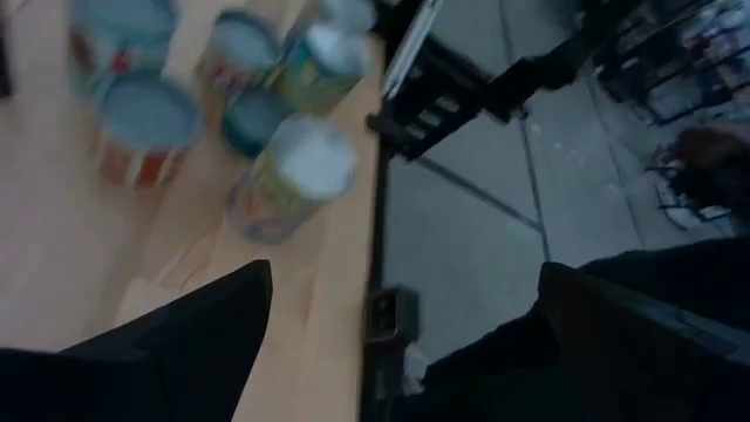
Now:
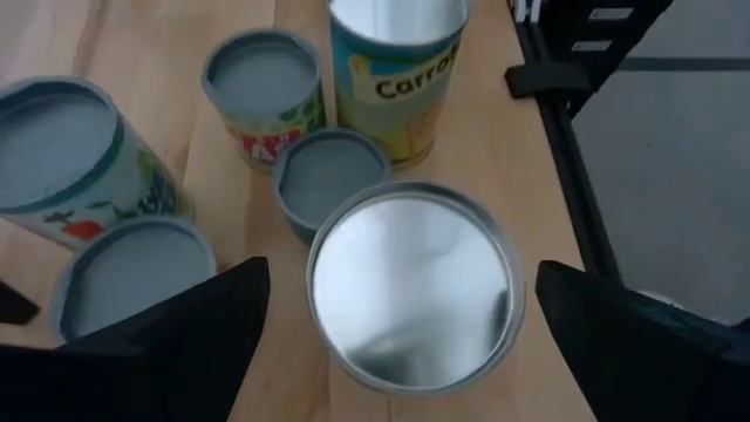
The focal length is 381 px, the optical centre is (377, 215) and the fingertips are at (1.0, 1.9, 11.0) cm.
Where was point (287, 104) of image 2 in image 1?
[259, 63]
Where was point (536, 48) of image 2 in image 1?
[386, 112]
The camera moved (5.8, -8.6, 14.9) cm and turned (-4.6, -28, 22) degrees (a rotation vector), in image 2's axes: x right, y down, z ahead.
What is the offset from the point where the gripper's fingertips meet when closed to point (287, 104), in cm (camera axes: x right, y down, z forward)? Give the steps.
Same point in image 1: (259, 63)
Lens distortion: small
With the camera's turn undone = (259, 63) rotated by (4.6, 28, -22) degrees = (392, 57)
Parallax in x = 392 - 287 = 105 px
Pixels from centre = 392 - 377 = 15 px
Depth = (focal length · move right - pixels from centre · move ahead) / parallax = (381 · 5.8 - 15 · 14.9) / 105 = (2209.8 - 223.5) / 105 = 1986.3 / 105 = 18.9 cm
Right of the camera = (x - centre x) · depth / focal length = (287 - 377) · 18.9 / 381 = -4.5 cm
Down from the camera = (y - centre y) · depth / focal length = (104 - 215) · 18.9 / 381 = -5.5 cm
Offset = (right, down, depth) - fingertips = (-4.5, -5.5, 18.9) - (1.0, 1.9, 11.0) = (-5.5, -7.4, 7.9) cm
Would the fingertips close on that exact spot? no
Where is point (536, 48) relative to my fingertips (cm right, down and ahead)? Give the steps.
Same point in image 1: (386, 112)
Lens distortion: small, but the point shifts too little to triangulate reliably
Estimated depth ≈ 29.4 cm
Right of the camera ≈ 12.4 cm
Down from the camera ≈ -13.0 cm
Offset = (right, down, depth) - fingertips = (12.4, -13.0, 29.4) - (1.0, 1.9, 11.0) = (11.4, -14.9, 18.4) cm
Would the fingertips close on that exact spot? no
